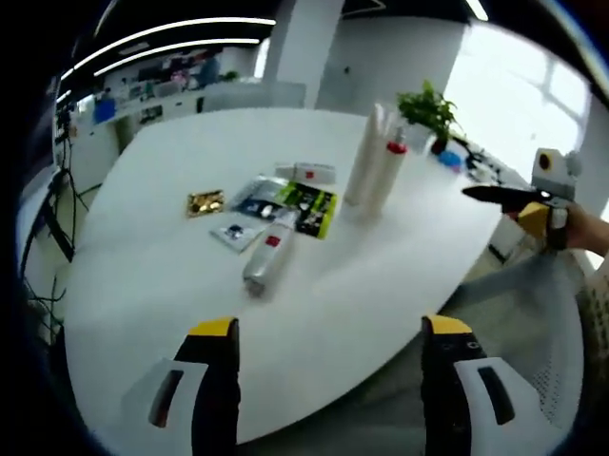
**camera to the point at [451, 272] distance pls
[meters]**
0.279 m

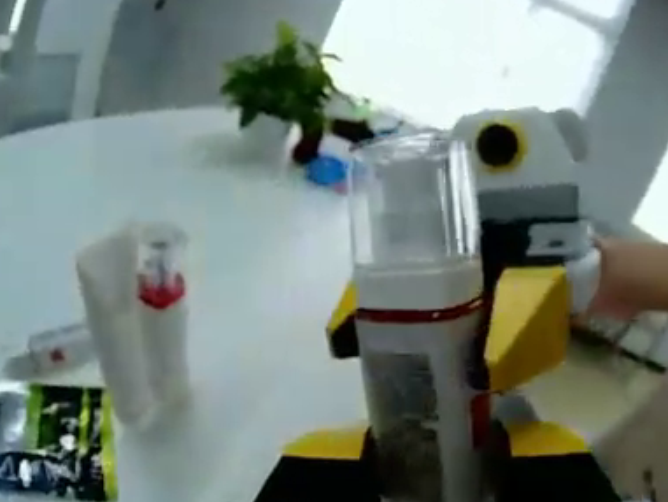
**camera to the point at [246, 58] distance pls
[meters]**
0.962 m

